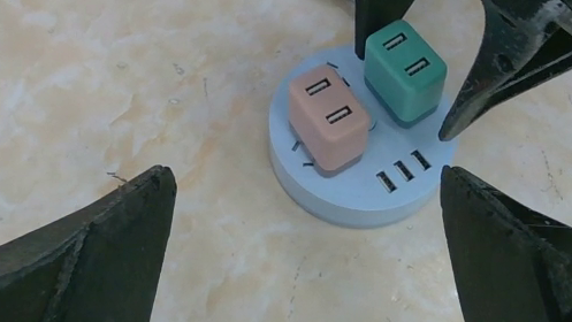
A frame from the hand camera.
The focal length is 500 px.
<question>does the socket seen at (340, 209) fall within 24 centimeters of gripper tips</question>
<answer>yes</answer>
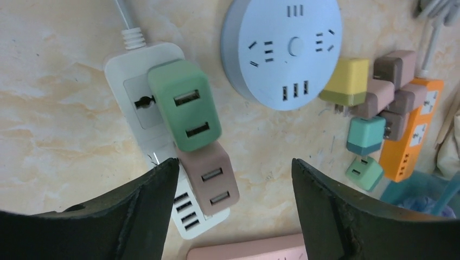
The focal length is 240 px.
<question>does the white power strip seen at (133, 71) fall within 20 centimeters of gripper tips</question>
<answer>yes</answer>
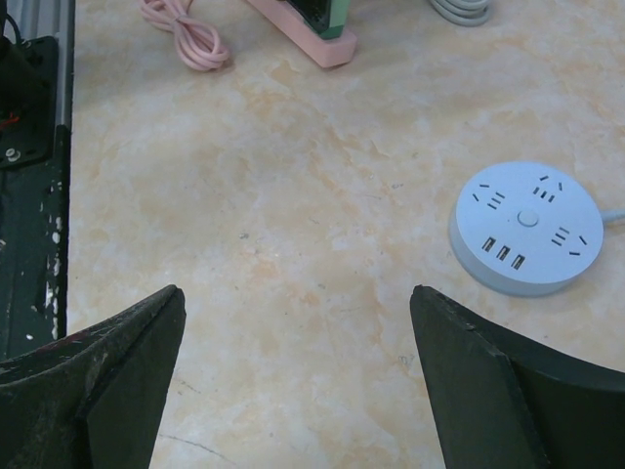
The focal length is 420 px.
<question>does the round socket hub seen at (527, 230) fall within 10 centimeters of gripper tips</question>
<answer>no</answer>
